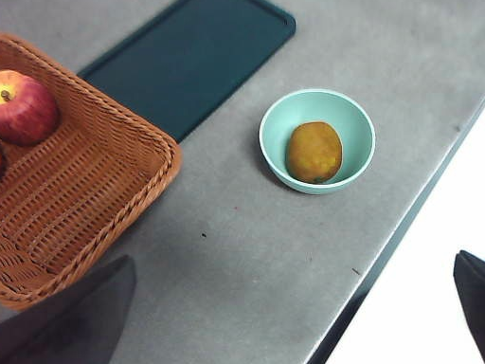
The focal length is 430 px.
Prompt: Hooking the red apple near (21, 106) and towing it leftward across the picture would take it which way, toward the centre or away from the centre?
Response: Away from the centre

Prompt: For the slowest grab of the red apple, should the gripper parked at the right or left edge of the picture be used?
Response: Right

